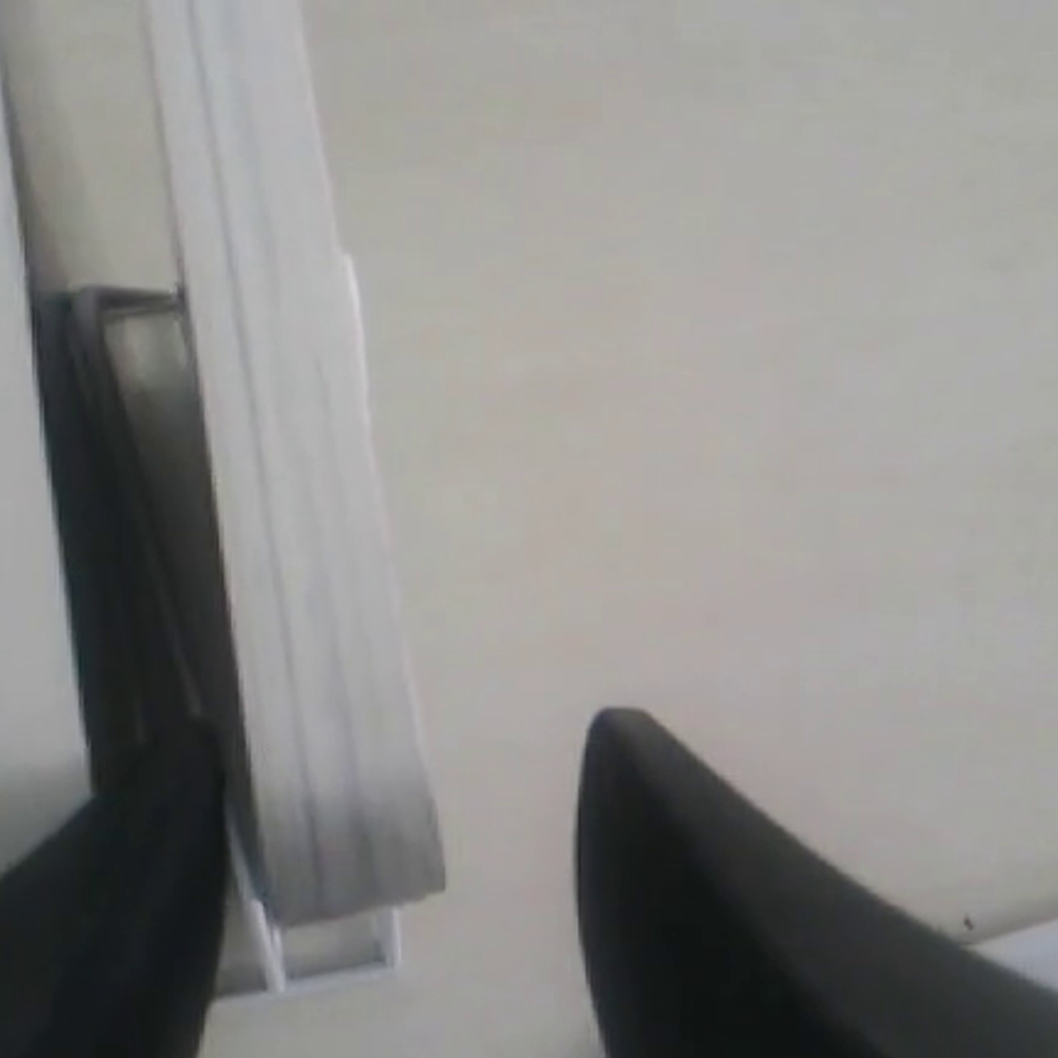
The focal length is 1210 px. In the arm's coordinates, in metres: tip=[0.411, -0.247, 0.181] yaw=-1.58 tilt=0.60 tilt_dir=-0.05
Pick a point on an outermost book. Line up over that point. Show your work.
Outermost book: pixel (296, 594)
Where the gripper would land: (418, 858)
Error right in the picture ≈ -0.012 m
Error up in the picture ≈ 0.024 m
Picture right, in the arm's axes = (cos(yaw), sin(yaw)) = (cos(-1.58), sin(-1.58)) = (-0.009, -1.000)
Picture up, in the arm's axes = (-sin(yaw), cos(yaw)) = (1.000, -0.009)
Move = error right × picture right + error up × picture up = -0.012 × (-0.009, -1.000) + 0.024 × (1.000, -0.009) = (0.024, 0.012) m
New position = tip + move = (0.411, -0.247) + (0.024, 0.012) = (0.435, -0.235) m
Distance to move = √(0.024² + 0.012²) = 0.027 m
Already lined up (within 0.02 m)? 0.027 ≥ 0.02, so no
